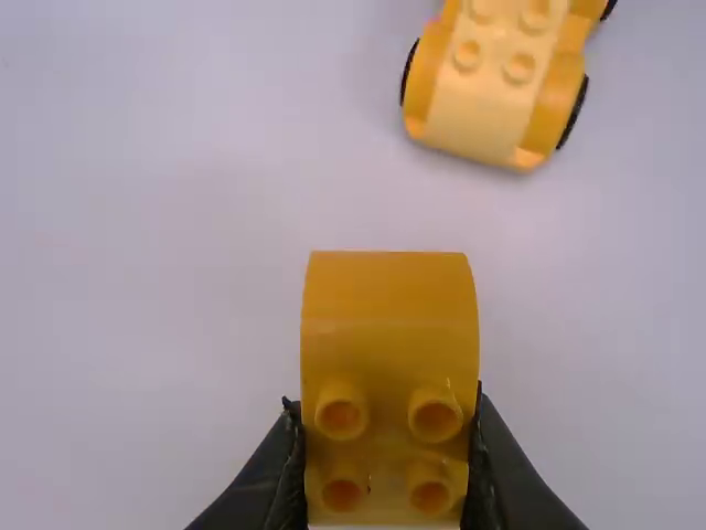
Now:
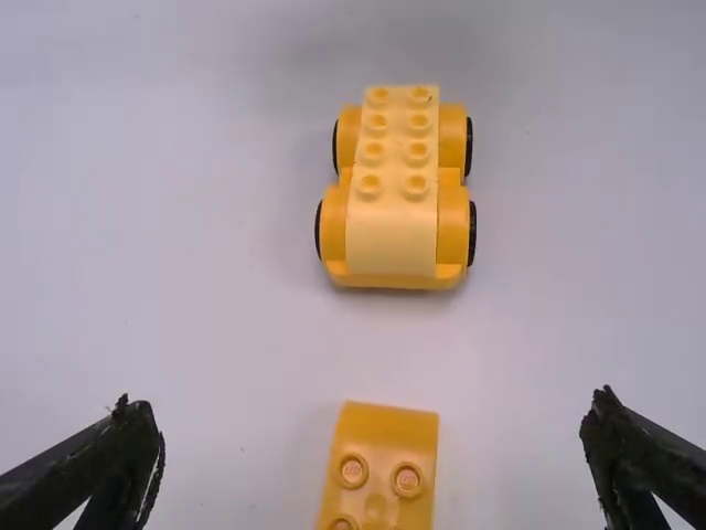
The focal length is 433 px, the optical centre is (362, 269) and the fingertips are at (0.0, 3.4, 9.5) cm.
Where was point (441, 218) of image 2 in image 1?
[539, 104]
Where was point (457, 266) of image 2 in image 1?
[540, 156]
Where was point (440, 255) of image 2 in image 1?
[525, 142]
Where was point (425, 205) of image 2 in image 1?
[523, 91]
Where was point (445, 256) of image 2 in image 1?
[530, 143]
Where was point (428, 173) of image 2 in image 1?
[541, 49]
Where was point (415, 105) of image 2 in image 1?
out of view
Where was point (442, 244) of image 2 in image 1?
[532, 132]
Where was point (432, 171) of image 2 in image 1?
[549, 43]
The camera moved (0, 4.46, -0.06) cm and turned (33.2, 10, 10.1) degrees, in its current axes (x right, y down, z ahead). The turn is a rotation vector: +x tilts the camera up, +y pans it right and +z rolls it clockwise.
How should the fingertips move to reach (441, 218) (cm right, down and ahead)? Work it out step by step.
In image 1: (539, 104)
Lens distortion: small
Corrected for the turn = (539, 104) rotated by (-33.2, -10, -10.1) degrees = (441, 345)
Parallax in y = 345 - 218 = 127 px
Pixels from centre = 345 - 269 = 76 px
Depth = (focal length * move down - pixels from centre * move ahead) / parallax = (433 * 4.46 - 76 * (-0.06)) / 127 = (1931.18 - (-4.56)) / 127 = 1935.74 / 127 = 15.2 cm
Right of the camera = (x - centre x) * depth / focal length = (441 - 362) * 15.2 / 433 = 2.8 cm
Down from the camera = (y - centre y) * depth / focal length = (218 - 269) * 15.2 / 433 = -1.8 cm
From the fingertips = (right, down, depth) - fingertips = (2.8, -1.8, 15.2) - (0.0, 3.4, 9.5) = (2.8, -5.2, 5.7) cm
Between the fingers? no
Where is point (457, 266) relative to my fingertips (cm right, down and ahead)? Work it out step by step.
In image 1: (540, 156)
Lens distortion: small
Corrected for the turn = (540, 156) rotated by (-33.2, -10, -10.1) degrees = (457, 391)
Parallax in y = 391 - 266 = 125 px
Pixels from centre = 391 - 269 = 122 px
Depth = (focal length * move down - pixels from centre * move ahead) / parallax = (433 * 4.46 - 122 * (-0.06)) / 125 = (1931.18 - (-7.32)) / 125 = 1938.5 / 125 = 15.5 cm
Right of the camera = (x - centre x) * depth / focal length = (457 - 362) * 15.5 / 433 = 3.4 cm
Down from the camera = (y - centre y) * depth / focal length = (266 - 269) * 15.5 / 433 = -0.1 cm
From the fingertips = (right, down, depth) - fingertips = (3.4, -0.1, 15.5) - (0.0, 3.4, 9.5) = (3.4, -3.5, 6.0) cm
Between the fingers? no
